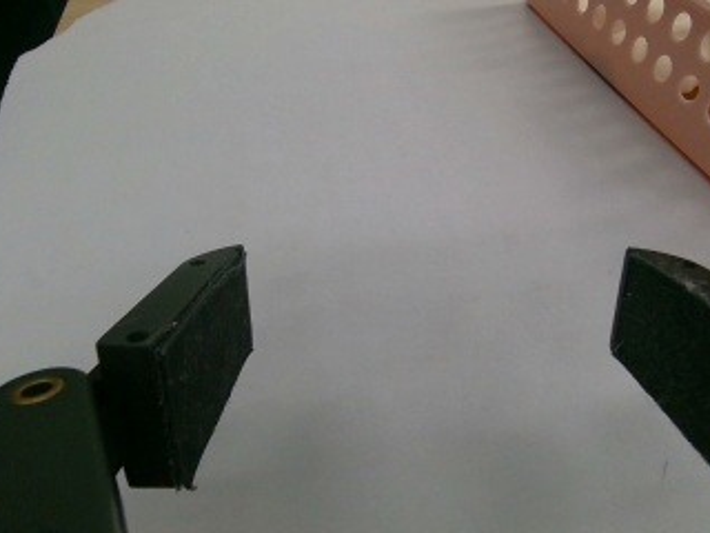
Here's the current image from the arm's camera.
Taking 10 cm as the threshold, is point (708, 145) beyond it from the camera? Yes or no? yes
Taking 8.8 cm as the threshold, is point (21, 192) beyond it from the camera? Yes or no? yes
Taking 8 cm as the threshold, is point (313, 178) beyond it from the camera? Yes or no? yes
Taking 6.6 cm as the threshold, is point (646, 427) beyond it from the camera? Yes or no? yes
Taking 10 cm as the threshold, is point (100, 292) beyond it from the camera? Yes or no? yes
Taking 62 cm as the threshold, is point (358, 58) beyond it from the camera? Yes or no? no
